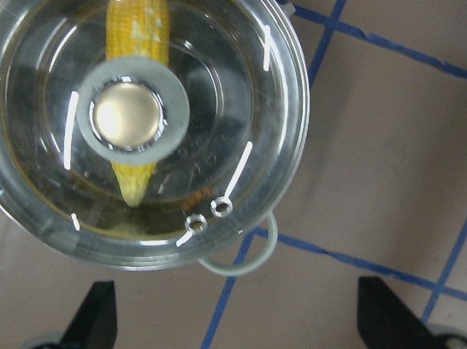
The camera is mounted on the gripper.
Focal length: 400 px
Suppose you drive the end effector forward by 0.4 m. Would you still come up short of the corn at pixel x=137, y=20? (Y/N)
N

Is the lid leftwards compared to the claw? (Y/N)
Y

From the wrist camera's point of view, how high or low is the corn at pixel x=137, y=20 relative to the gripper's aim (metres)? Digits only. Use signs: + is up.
+0.137

